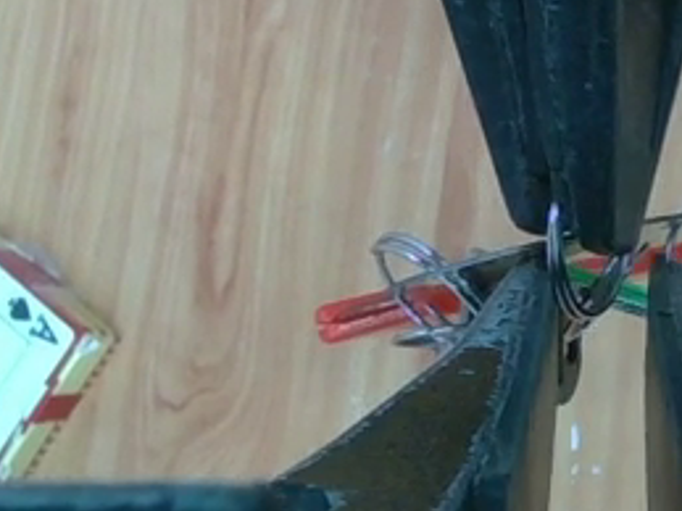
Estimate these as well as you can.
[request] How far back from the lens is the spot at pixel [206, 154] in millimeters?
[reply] 471
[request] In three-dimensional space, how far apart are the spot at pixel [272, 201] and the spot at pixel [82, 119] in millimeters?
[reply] 95
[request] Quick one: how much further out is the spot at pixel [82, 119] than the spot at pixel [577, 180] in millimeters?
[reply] 376
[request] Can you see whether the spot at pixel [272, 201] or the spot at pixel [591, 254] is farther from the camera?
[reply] spot at pixel [272, 201]
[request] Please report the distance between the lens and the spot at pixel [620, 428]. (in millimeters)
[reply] 387
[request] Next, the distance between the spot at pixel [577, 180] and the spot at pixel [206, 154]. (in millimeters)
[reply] 359
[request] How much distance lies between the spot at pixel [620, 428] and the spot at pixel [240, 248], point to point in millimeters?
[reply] 162
